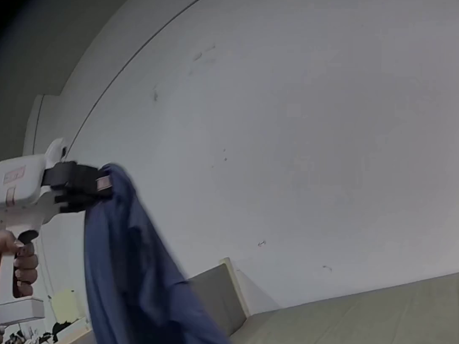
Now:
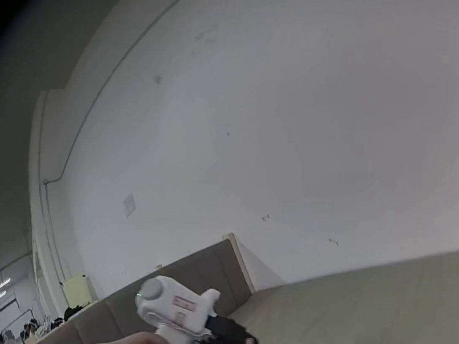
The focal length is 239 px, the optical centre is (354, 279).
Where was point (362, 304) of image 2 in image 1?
[358, 328]
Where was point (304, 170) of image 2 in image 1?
[299, 199]
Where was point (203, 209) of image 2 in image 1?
[198, 233]
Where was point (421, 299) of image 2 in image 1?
[413, 323]
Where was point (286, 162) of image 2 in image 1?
[282, 191]
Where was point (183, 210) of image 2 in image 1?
[178, 232]
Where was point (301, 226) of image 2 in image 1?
[296, 252]
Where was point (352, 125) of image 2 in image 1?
[346, 157]
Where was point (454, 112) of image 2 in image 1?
[441, 145]
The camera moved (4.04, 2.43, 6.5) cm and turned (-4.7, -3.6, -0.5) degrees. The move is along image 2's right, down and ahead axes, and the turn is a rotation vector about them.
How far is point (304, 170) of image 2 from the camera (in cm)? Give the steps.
Match in image 1: (299, 199)
Lens distortion: too large to triangulate
Estimated depth ≈ 107.8 cm
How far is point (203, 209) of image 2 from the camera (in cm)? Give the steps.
Match in image 1: (198, 233)
Lens distortion: too large to triangulate
Estimated depth ≈ 127.8 cm
